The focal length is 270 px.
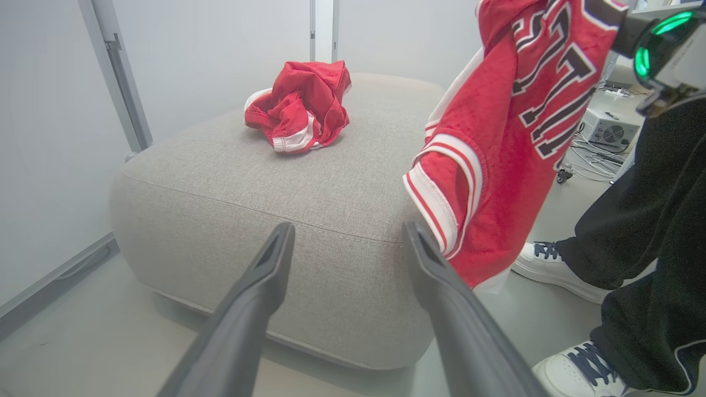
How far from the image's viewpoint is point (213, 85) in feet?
2.73

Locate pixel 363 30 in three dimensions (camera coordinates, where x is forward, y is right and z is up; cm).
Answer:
(113.4, 5.4, 68.5)

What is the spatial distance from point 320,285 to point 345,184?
12.8 centimetres

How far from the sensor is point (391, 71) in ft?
3.90

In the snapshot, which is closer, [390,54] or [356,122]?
[356,122]

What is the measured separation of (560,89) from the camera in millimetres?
174

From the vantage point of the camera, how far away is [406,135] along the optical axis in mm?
494

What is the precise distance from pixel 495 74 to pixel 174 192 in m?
0.39

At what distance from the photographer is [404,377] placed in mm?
473

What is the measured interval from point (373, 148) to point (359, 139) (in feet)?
0.11

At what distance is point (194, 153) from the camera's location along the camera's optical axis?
0.41 meters

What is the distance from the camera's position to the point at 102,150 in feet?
1.88

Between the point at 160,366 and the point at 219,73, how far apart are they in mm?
786

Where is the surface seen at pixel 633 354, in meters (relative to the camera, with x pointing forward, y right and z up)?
(0.409, 0.468, -0.272)

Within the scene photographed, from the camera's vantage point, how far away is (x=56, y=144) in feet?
1.59

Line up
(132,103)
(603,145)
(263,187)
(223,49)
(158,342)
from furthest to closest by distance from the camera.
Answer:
(603,145)
(223,49)
(132,103)
(158,342)
(263,187)

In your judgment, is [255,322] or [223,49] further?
[223,49]

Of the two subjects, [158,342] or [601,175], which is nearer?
[158,342]

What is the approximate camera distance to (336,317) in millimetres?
333

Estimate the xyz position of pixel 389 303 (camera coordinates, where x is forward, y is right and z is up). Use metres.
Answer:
(0.305, 0.043, -0.129)

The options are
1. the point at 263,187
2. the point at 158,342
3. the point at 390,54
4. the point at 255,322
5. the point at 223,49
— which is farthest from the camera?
the point at 390,54

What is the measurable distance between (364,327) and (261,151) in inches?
11.15

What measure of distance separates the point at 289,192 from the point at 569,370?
0.55 m
